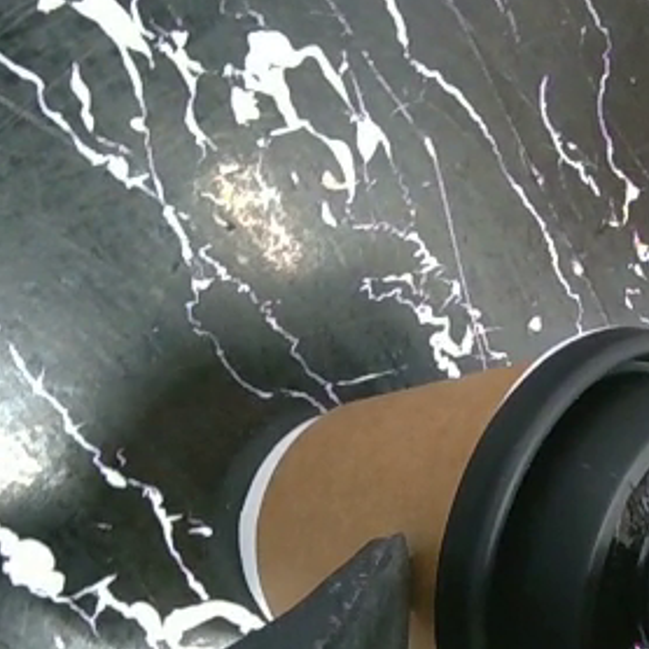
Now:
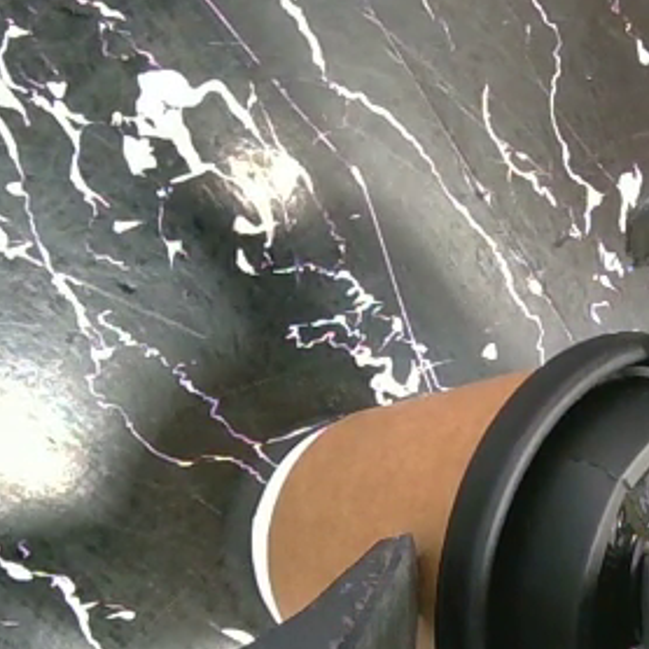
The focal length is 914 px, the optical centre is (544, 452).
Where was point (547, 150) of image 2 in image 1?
[594, 143]
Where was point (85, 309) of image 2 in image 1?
[189, 241]
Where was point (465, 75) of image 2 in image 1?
[527, 66]
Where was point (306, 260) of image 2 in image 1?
[382, 219]
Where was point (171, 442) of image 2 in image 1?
[255, 373]
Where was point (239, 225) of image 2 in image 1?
[326, 180]
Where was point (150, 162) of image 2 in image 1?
[253, 113]
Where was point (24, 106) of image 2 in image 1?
[151, 50]
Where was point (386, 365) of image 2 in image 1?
[444, 325]
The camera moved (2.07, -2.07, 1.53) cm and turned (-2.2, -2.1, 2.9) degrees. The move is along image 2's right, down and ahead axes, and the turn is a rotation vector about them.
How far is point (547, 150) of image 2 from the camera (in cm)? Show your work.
Match in image 1: (594, 143)
Lens distortion: small
Without the rotation = (594, 143) rotated by (2.2, 2.1, -2.9) degrees = (612, 100)
Shift in x = 612 - 547 = 65 px
Pixels from centre = 612 - 544 = 68 px
Depth = (focal length * move right - pixels from centre * move ahead) / shift = (914 * 2.07 - 68 * 1.53) / 65 = (1891.98 - 104.04) / 65 = 1787.94 / 65 = 27.5 cm
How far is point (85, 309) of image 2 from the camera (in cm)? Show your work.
Match in image 1: (189, 241)
Lens distortion: small
Without the rotation = (189, 241) rotated by (2.2, 2.1, -2.9) degrees = (213, 224)
Shift in x = 213 - 85 = 128 px
Pixels from centre = 213 - 544 = -331 px
Depth = (focal length * move right - pixels from centre * move ahead) / shift = (914 * 2.07 - (-331) * 1.53) / 128 = (1891.98 - (-506.43)) / 128 = 2398.41 / 128 = 18.7 cm
